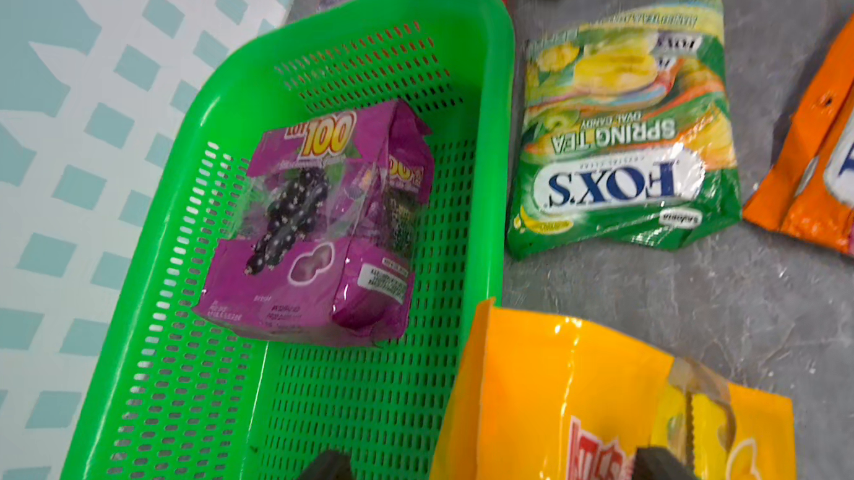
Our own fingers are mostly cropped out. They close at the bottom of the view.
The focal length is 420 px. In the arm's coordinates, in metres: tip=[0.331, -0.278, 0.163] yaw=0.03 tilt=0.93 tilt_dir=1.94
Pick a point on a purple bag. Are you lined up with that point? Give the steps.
Purple bag: pixel (311, 276)
Going straight down, the gripper lands at: (600, 443)
Offset right in the picture ~ -0.153 m
Offset up in the picture ~ 0.090 m
Picture right, in the arm's axes = (cos(yaw), sin(yaw)) = (cos(0.03), sin(0.03)) = (1.000, 0.030)
Picture up, in the arm's axes = (-sin(yaw), cos(yaw)) = (-0.030, 1.000)
Move = offset right * picture right + offset up * picture up = -0.153 * (1.000, 0.030) + 0.090 * (-0.030, 1.000) = (-0.156, 0.085) m
New position = tip + move = (0.331, -0.278) + (-0.156, 0.085) = (0.175, -0.193) m
Distance to move = sqrt((-0.156)**2 + 0.085**2) = 0.178 m
Lined up (within 0.02 m)? 0.178 >= 0.02, so no
